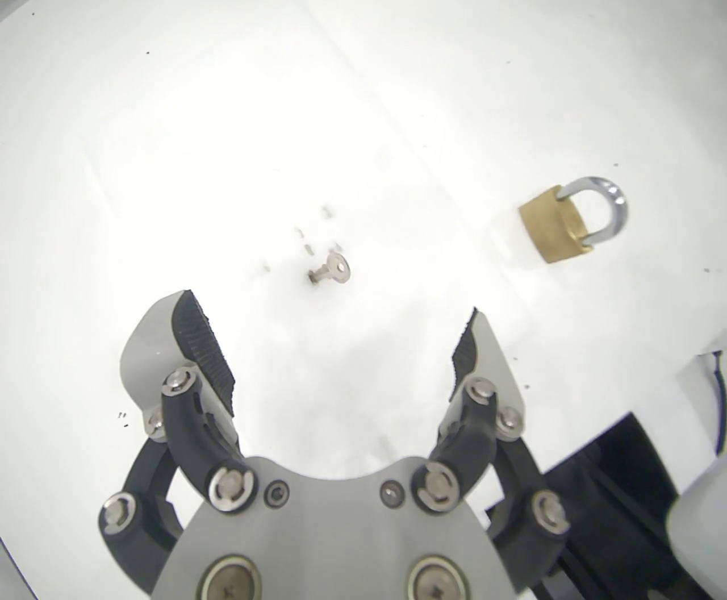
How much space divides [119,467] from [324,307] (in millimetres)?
188

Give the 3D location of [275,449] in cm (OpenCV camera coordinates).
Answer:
(-4.6, 9.8, 18.0)

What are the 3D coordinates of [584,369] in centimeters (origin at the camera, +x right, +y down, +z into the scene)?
(16.5, 4.5, 17.9)

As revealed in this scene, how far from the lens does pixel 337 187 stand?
0.187m

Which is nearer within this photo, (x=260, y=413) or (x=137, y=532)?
(x=137, y=532)

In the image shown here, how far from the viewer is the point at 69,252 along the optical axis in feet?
0.620

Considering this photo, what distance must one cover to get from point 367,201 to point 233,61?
0.495 ft

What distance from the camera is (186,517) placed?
0.586 feet

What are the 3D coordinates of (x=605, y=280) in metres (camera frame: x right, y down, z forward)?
(0.185, -0.016, 0.182)

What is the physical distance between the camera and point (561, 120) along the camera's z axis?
0.188 m

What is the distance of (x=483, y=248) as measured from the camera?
0.602ft

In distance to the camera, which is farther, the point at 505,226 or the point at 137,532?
the point at 505,226

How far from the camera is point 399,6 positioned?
19.4 centimetres

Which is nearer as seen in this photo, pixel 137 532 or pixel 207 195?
pixel 137 532

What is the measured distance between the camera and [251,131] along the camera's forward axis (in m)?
0.190

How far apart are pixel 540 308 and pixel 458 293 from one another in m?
0.059

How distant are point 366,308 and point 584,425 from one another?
0.172 metres

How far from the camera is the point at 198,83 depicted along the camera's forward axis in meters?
0.193

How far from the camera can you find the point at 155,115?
0.631ft

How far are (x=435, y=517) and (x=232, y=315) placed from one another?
16.6cm

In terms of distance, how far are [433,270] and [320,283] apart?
0.077 m
